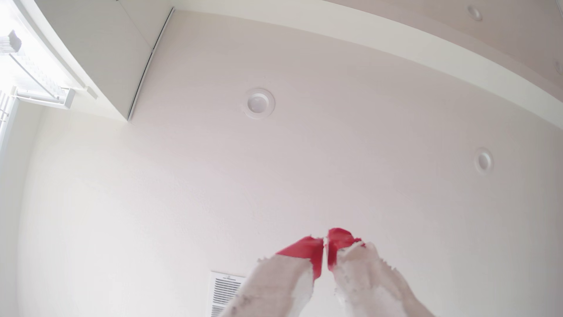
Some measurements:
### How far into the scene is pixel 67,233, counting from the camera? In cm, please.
78.5 cm

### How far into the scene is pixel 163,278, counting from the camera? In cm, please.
79.4 cm

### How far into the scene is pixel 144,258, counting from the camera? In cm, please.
79.9 cm

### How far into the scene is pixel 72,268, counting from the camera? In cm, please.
76.7 cm

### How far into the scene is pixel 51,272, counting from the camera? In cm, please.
75.4 cm

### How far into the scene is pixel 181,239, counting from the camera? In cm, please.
81.9 cm

